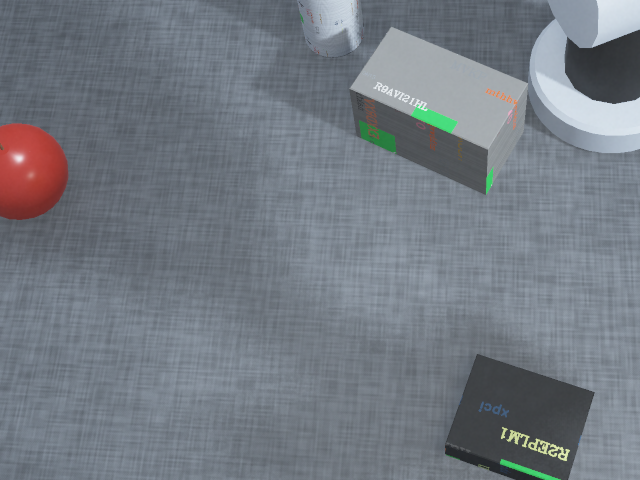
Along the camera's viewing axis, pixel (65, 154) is 96 cm out.
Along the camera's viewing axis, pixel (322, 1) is 90 cm out.
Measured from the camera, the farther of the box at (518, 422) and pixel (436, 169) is pixel (436, 169).
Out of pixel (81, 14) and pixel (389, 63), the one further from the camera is pixel (81, 14).
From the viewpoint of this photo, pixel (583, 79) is 87 cm away.
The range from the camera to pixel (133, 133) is 96 cm.
